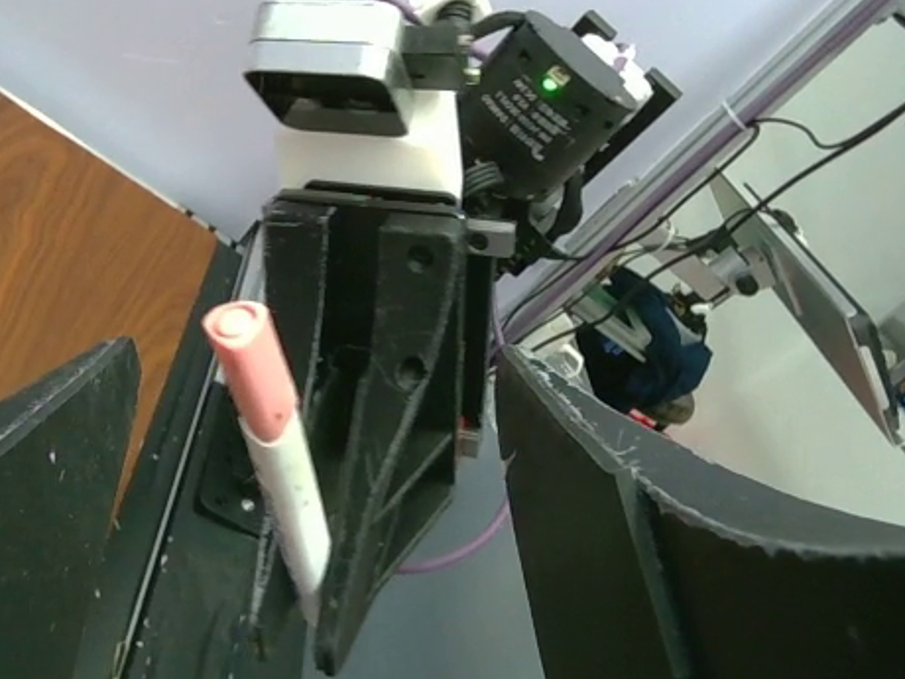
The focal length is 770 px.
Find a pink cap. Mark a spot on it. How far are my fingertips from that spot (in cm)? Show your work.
Where the fingertips would meet: pixel (312, 359), depth ≈ 14.8 cm
Pink cap: pixel (239, 329), depth ≈ 14.4 cm
Ahead = object depth - fingertip depth = 14.4 - 14.8 = -0.4 cm
Right of the fingertips ≈ -1.4 cm
Down from the fingertips ≈ -0.6 cm
Distance = √(ahead² + right² + down²) = √((-0.4)² + (-1.4)² + (-0.6)²) = 1.6 cm
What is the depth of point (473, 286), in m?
0.241
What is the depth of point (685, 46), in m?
0.727
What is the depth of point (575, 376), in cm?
92.4
